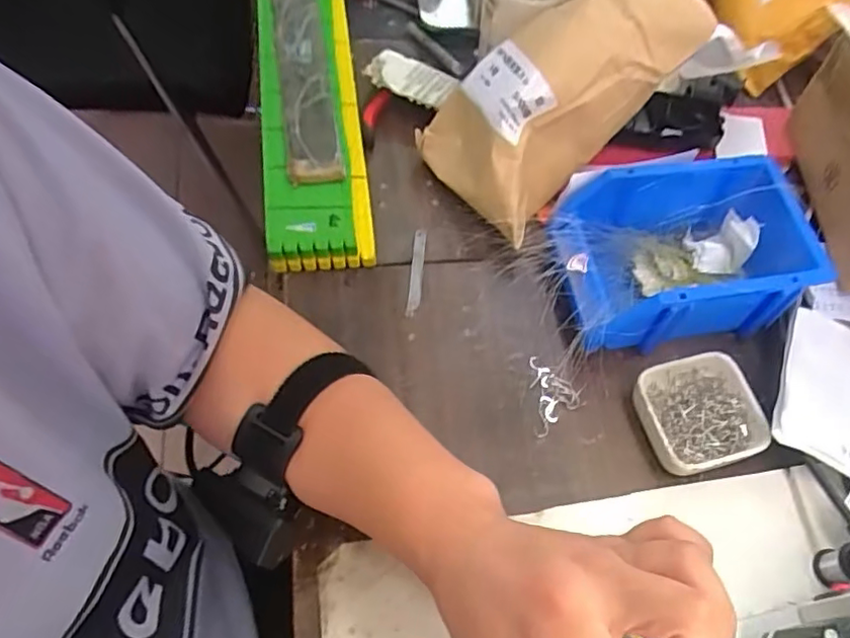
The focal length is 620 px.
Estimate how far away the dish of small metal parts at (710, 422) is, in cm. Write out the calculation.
Edge pixels: (644, 434), (753, 393)
True size: about 8.5 cm
Size in the image = sqrt((753 - 644)^2 + (434 - 393)^2) = 116 px
Distance = focal length * true size / size in the image = 620 * 8.5 / 116 = 45.4 cm
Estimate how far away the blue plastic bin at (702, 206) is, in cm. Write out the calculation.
Edge pixels: (560, 277), (818, 235)
True size: about 20.3 cm
Size in the image = sqrt((818 - 560)^2 + (277 - 235)^2) = 261 px
Distance = focal length * true size / size in the image = 620 * 20.3 / 261 = 48.2 cm
